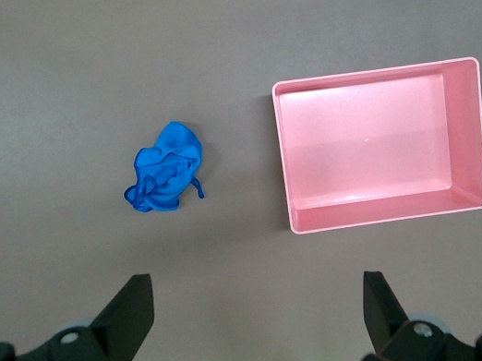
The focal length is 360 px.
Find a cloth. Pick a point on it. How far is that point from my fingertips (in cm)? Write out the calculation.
Where the fingertips would meet: pixel (258, 279), depth ~ 16.4 cm
Cloth: pixel (164, 168), depth ~ 61.3 cm
Ahead = object depth - fingertip depth = 61.3 - 16.4 = 44.9 cm
Right of the fingertips ~ -19.0 cm
Down from the fingertips ~ -2.7 cm
Total distance = sqrt(ahead**2 + right**2 + down**2) = sqrt(44.9**2 + (-19.0)**2 + (-2.7)**2) = 48.8 cm
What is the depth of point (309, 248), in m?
0.671
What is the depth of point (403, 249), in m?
0.674
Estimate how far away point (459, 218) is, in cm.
67.0
